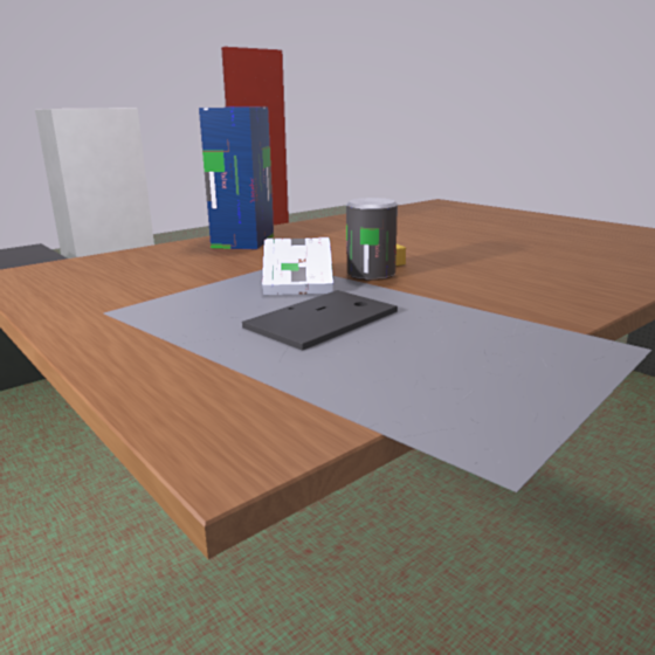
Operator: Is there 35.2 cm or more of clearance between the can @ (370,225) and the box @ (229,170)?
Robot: No.
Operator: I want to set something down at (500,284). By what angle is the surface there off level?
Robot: 0 deg.
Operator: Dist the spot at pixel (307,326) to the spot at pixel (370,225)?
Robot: 23.4 cm.
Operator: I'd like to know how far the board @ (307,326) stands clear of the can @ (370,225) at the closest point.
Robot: 8.0 cm.
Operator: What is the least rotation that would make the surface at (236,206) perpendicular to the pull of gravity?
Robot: 90 deg.
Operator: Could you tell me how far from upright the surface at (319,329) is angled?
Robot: 89 deg.
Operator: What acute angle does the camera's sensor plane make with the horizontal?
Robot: 69 deg.
